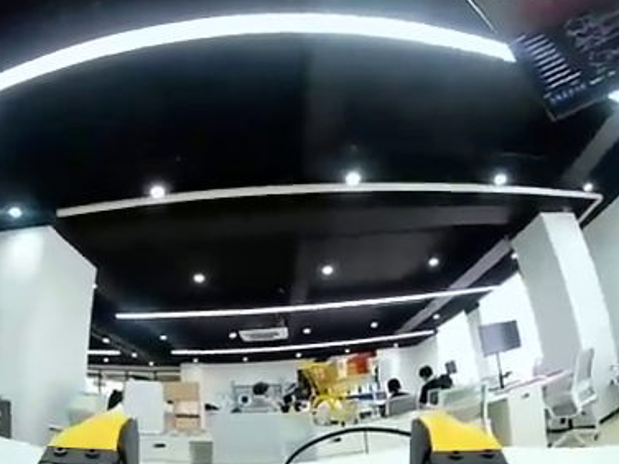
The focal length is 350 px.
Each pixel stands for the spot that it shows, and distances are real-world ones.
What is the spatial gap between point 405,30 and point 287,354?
5030 millimetres

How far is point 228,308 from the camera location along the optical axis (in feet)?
17.50

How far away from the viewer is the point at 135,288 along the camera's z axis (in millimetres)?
4735

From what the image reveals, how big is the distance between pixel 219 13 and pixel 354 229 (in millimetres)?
2724

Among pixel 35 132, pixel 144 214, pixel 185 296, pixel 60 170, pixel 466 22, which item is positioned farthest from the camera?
pixel 185 296

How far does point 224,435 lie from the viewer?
1.28m

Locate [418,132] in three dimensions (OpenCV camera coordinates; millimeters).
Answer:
(965, -869, 2852)

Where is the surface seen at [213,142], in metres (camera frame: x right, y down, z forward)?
(-0.780, -0.750, 2.731)

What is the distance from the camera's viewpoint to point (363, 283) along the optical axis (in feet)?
17.59

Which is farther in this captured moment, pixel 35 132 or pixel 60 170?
pixel 60 170

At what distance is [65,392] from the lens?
236.0cm

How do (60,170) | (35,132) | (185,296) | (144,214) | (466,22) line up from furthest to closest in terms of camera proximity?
1. (185,296)
2. (144,214)
3. (60,170)
4. (35,132)
5. (466,22)

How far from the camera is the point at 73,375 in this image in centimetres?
256.1

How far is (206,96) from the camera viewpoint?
232.2 cm

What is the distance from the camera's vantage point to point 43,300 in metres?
2.35

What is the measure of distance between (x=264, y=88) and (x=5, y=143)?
2.35m

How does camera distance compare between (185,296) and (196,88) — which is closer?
(196,88)

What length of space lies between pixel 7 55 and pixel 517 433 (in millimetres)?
4666

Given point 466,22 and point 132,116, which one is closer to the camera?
point 466,22

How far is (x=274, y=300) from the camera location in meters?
5.42

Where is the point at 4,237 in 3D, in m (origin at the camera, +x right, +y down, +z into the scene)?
(-2.917, 0.001, 2.397)

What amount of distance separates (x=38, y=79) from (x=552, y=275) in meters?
5.19

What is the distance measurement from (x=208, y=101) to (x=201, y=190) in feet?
3.35
